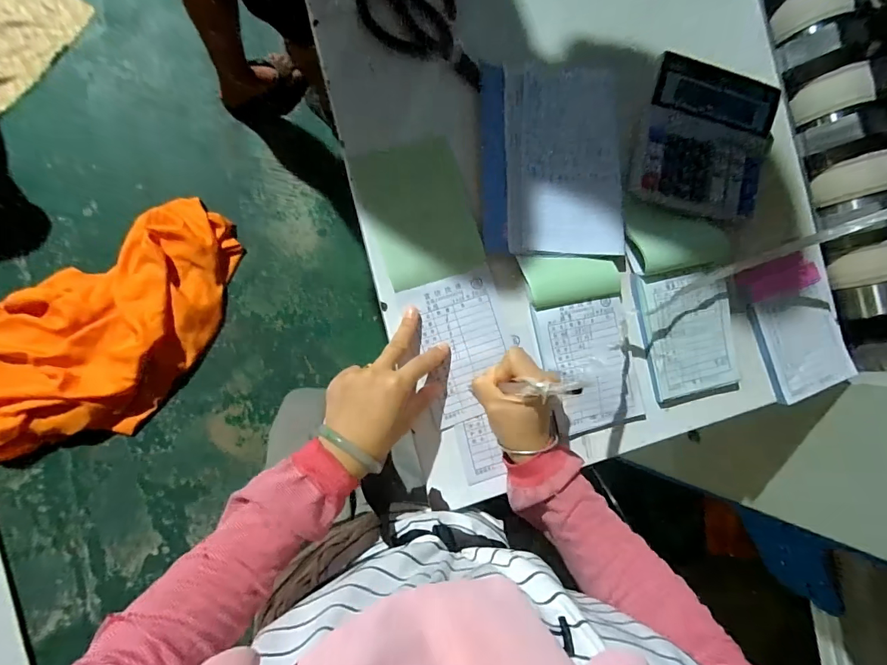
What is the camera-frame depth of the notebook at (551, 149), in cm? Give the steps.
Edges: (551, 67), (551, 254)
Physical size across the view ≈ 20.6 cm
Size in the image = 254 - 67 = 187 px
Focal length ≈ 410 px
Distance = focal length * physical size / size in the image = 410 * 20.6 / 187 = 45.2 cm
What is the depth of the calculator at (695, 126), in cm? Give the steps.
Edges: (720, 67), (685, 213)
Physical size across the view ≈ 17.0 cm
Size in the image = sqrt((720 - 685)^2 + (213 - 67)^2) = 150 px
Distance = focal length * physical size / size in the image = 410 * 17.0 / 150 = 46.5 cm
